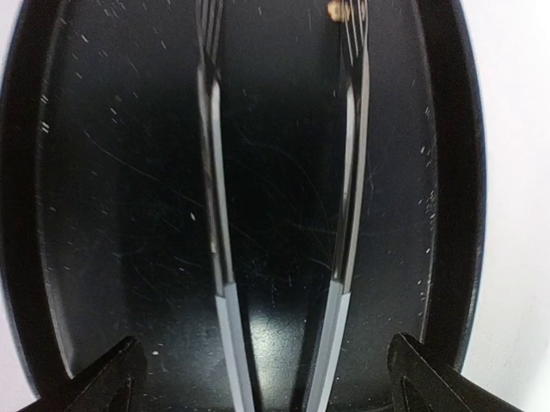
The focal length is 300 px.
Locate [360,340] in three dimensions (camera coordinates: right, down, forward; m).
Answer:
(0.047, 0.069, 0.137)

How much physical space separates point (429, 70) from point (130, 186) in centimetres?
16.3

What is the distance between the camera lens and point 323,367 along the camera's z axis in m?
0.137

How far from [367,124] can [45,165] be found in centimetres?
16.8

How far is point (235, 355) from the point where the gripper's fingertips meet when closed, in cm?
5.1

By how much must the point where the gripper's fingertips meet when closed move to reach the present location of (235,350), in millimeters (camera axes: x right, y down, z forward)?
(-16, 20, 42)

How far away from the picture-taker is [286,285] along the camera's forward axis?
5.28 inches

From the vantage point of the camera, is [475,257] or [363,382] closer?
[475,257]

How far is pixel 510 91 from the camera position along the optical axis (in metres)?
0.133

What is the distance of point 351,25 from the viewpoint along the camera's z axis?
0.420 feet

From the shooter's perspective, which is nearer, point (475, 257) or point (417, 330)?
point (475, 257)

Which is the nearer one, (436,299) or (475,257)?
(475,257)

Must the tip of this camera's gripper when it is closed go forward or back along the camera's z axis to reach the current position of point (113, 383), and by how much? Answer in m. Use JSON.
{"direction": "back", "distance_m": 0.025}

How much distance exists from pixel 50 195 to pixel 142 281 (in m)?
0.070

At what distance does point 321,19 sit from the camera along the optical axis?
12.8 centimetres

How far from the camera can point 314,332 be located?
13.6 centimetres

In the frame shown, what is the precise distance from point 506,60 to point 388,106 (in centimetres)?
10.5

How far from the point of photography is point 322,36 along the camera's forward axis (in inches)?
5.04

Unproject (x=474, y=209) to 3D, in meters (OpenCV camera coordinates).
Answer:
(0.095, 0.001, 0.113)

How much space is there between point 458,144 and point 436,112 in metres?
0.022

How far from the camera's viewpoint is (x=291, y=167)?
0.431 ft

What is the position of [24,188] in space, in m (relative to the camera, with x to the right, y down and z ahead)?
(-0.131, -0.010, 0.121)

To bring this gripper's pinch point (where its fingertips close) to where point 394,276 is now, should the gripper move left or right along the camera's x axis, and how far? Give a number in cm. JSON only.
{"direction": "right", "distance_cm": 6.3}

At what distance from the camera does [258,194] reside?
0.132m

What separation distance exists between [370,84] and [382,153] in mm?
34
